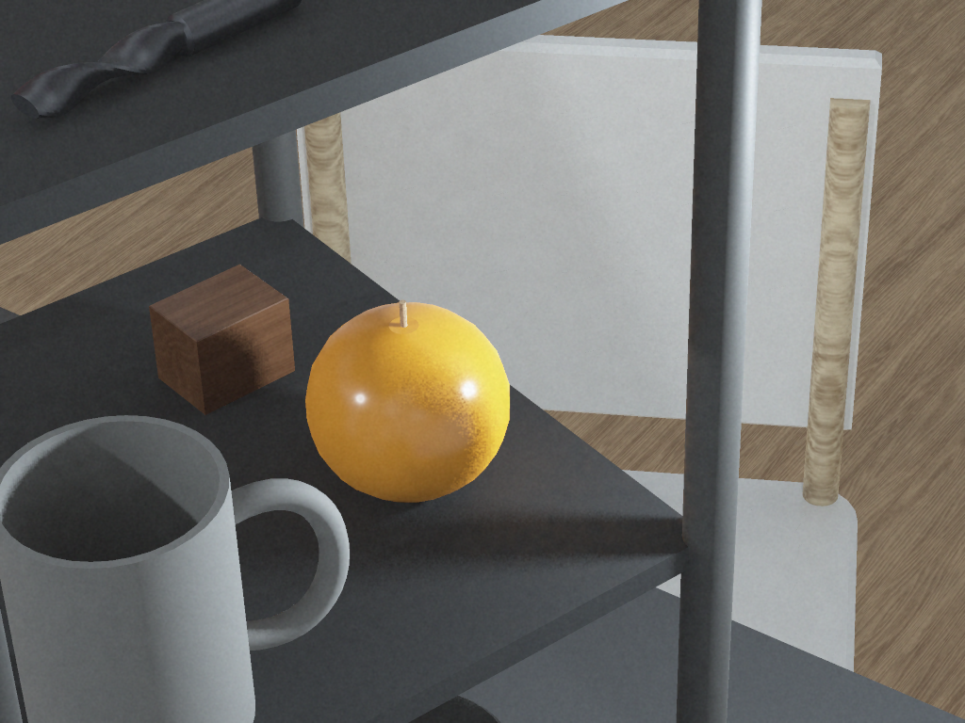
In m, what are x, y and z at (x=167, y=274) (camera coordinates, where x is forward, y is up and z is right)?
(0.987, 0.036, -0.132)

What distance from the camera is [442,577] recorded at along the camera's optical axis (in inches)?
32.59

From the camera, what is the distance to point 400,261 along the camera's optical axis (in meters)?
1.79

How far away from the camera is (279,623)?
77.0cm

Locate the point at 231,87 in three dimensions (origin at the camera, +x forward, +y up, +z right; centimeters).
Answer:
(63.2, 7.4, -6.7)

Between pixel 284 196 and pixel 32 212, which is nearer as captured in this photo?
pixel 32 212

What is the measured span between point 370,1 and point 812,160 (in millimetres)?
1052

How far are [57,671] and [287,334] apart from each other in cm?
23.0

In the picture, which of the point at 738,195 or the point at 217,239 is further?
the point at 217,239

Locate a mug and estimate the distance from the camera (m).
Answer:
[154,603], 0.703 m

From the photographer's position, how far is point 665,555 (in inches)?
32.83

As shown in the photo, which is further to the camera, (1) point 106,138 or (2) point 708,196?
(2) point 708,196

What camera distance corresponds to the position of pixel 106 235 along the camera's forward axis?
3045mm

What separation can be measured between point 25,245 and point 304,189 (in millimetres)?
1347

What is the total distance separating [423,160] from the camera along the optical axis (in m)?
1.73

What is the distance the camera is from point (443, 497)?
0.86 m

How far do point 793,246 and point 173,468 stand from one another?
1037mm

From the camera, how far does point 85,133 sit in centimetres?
61.4
